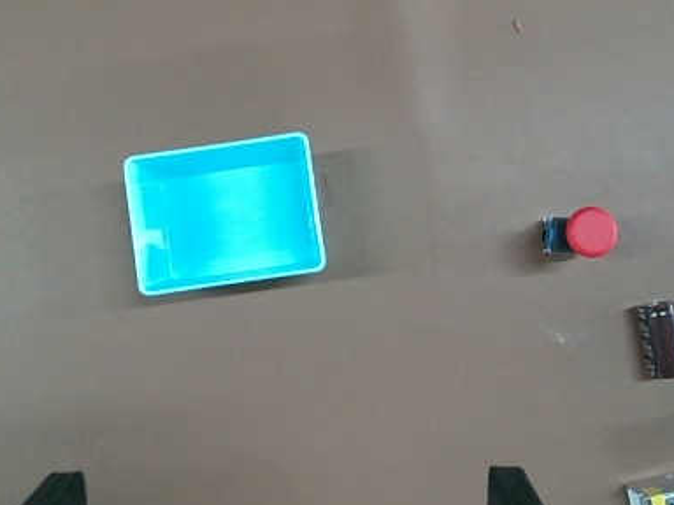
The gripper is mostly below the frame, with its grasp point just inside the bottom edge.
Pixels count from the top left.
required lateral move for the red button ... right
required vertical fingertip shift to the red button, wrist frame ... 3.2 centimeters up
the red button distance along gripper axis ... 35.0 centimeters
